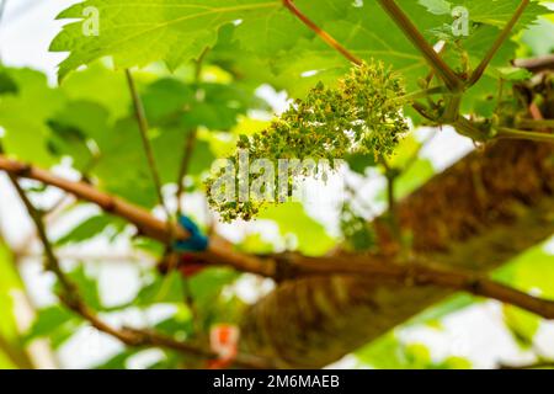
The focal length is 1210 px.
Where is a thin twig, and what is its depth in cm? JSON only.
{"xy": [101, 325], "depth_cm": 88.1}
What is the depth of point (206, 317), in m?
1.15
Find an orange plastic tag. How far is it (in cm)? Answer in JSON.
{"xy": [224, 345], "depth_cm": 96.3}
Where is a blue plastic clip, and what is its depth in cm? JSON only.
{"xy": [193, 239], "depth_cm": 90.6}
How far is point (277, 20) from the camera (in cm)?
69.1
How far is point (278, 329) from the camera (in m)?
1.06
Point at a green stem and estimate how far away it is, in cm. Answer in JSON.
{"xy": [145, 139], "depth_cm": 87.3}
